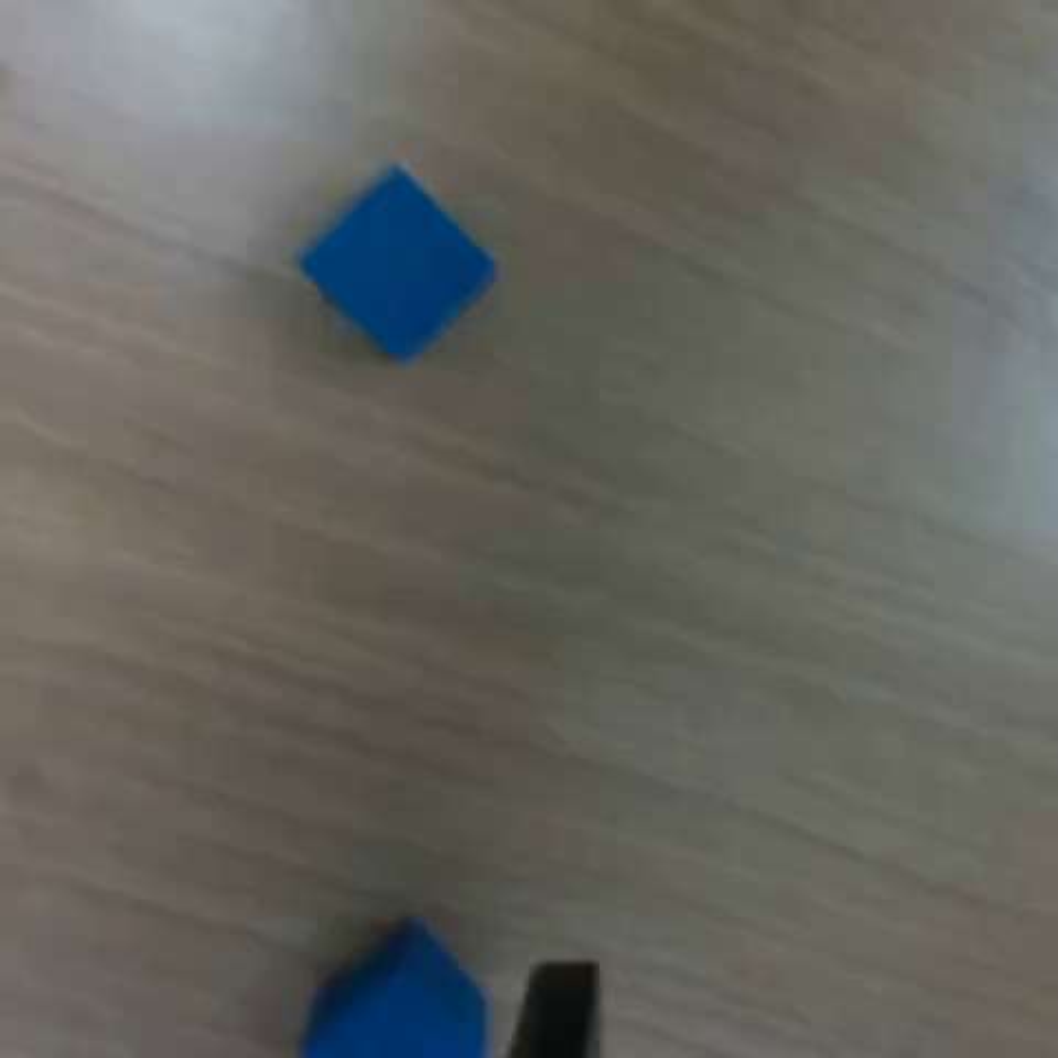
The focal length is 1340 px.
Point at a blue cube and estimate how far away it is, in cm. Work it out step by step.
Position in the image: (393, 263)
Edge pixels: (348, 317), (449, 216)
Size in pixels = sqrt((449 - 348)**2 + (317 - 216)**2) = 143 px
Real size ~ 2.5 cm
Depth = focal length * real size / size in pixels = 1340 * 2.5 / 143 = 23.4 cm
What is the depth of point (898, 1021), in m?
0.302
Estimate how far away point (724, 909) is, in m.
0.292
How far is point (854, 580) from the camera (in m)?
0.288
